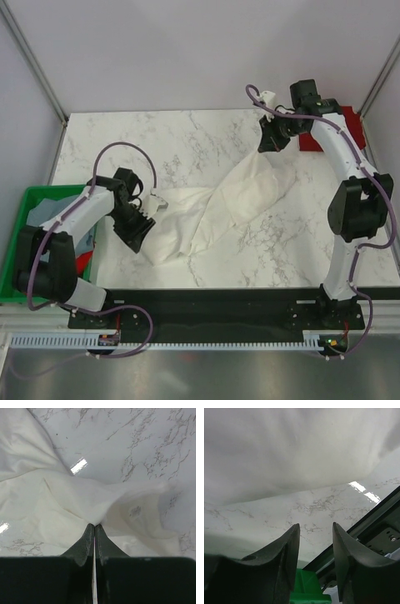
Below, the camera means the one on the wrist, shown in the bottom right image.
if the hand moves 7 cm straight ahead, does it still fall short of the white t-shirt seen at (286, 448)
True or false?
false
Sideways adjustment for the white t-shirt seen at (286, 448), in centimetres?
2.6 cm to the left to line up with the white t-shirt seen at (286, 448).
